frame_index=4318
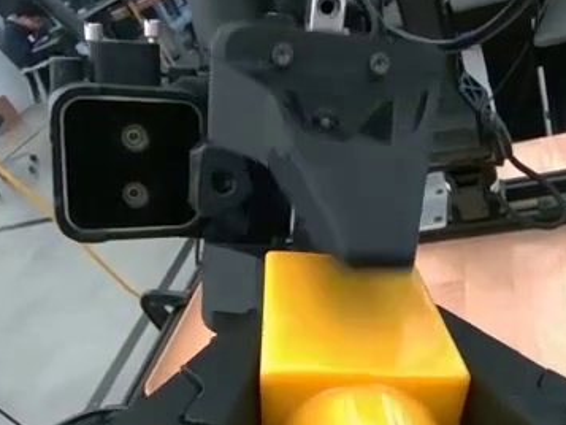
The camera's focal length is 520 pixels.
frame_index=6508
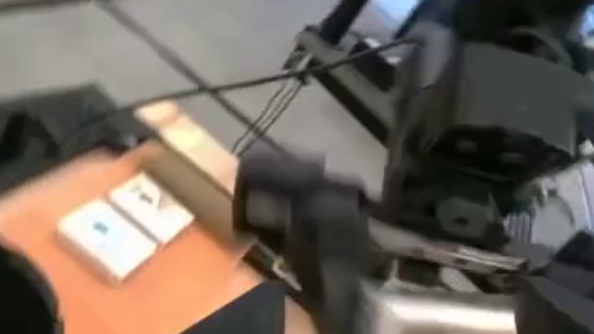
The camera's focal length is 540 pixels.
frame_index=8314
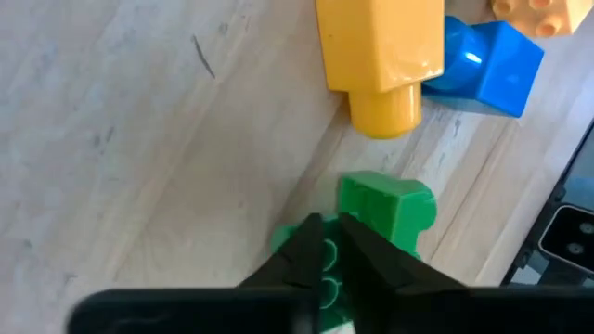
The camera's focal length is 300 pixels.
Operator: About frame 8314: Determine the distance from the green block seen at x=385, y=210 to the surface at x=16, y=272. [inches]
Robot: ~4.7 in.
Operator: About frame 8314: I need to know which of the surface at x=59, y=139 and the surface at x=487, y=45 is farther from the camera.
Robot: The surface at x=487, y=45.
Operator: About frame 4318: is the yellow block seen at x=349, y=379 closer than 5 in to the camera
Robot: Yes.
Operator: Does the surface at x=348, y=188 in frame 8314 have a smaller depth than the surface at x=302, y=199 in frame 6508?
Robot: Yes.
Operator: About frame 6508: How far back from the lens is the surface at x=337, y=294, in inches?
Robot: ~7.9 in.
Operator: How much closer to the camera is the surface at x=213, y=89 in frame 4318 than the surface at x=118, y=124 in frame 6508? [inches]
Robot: 24.8 in.
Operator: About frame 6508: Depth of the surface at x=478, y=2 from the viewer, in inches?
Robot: ~9.1 in.
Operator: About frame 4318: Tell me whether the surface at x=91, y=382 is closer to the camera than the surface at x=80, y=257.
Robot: Yes.
